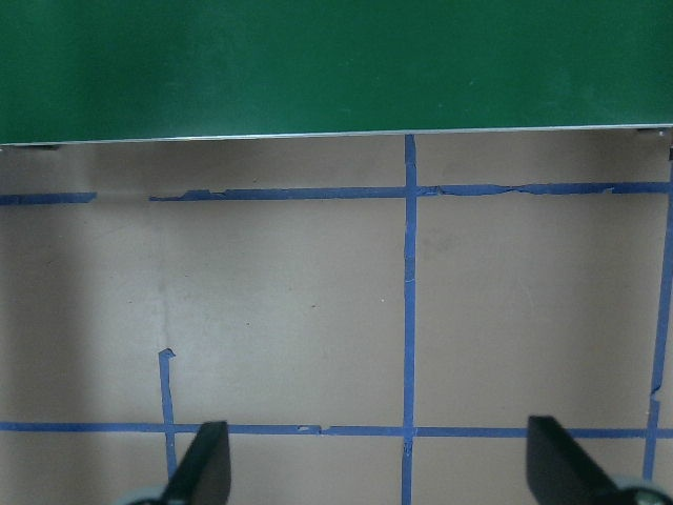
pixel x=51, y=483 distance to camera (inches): 20.6
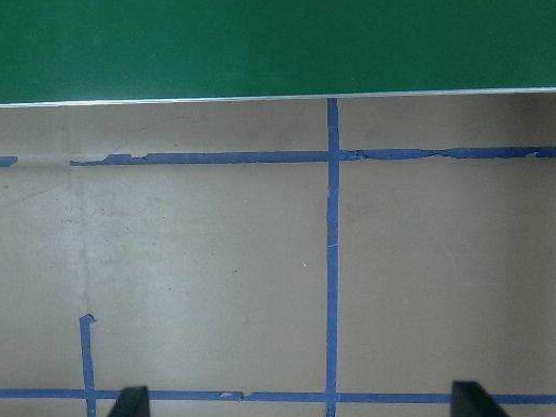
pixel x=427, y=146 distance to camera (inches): 18.0
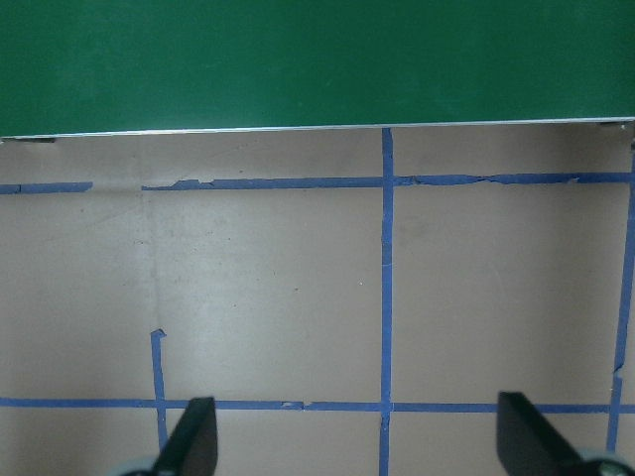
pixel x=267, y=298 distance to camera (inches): 19.0
